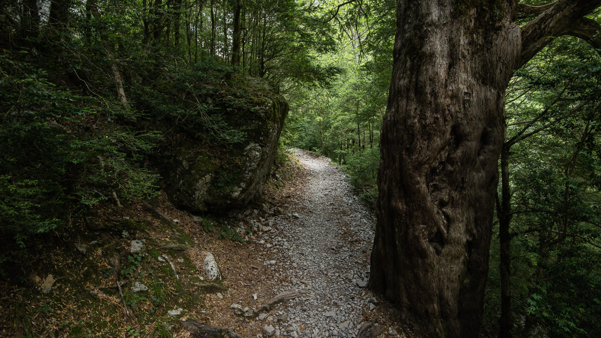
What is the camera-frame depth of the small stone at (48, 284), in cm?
281.4
